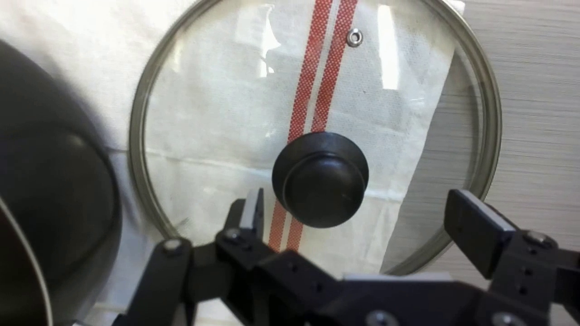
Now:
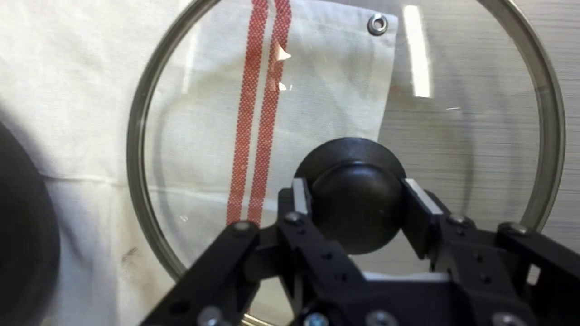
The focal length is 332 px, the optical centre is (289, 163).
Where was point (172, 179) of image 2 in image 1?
[228, 155]
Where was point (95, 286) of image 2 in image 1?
[148, 251]
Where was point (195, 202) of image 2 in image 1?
[247, 177]
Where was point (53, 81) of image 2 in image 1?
[115, 54]
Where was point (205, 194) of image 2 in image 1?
[258, 170]
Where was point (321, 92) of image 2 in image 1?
[379, 75]
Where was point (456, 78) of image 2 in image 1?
[514, 66]
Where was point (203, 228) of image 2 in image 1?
hidden
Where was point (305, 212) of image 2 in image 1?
on the gripper
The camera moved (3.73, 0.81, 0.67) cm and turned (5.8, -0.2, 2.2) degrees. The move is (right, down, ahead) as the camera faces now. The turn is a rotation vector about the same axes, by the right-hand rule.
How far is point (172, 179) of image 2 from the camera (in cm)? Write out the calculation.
In image 1: (228, 155)
Lens distortion: small
Corrected for the turn = (228, 155) rotated by (-5.8, 0.2, -2.2) degrees = (229, 191)
Parallax in x = 229 - 172 = 57 px
Pixels from centre = 229 - 289 = -60 px
Depth = (focal length * move right - pixels from centre * move ahead) / parallax = (332 * 3.73 - (-60) * 0.67) / 57 = (1238.36 - (-40.2)) / 57 = 1278.56 / 57 = 22.4 cm
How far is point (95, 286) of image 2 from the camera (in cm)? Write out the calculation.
In image 1: (148, 251)
Lens distortion: small
Corrected for the turn = (148, 251) rotated by (-5.8, 0.2, -2.2) degrees = (149, 294)
Parallax in x = 149 - 95 = 54 px
Pixels from centre = 149 - 289 = -140 px
Depth = (focal length * move right - pixels from centre * move ahead) / parallax = (332 * 3.73 - (-140) * 0.67) / 54 = (1238.36 - (-93.8)) / 54 = 1332.16 / 54 = 24.7 cm
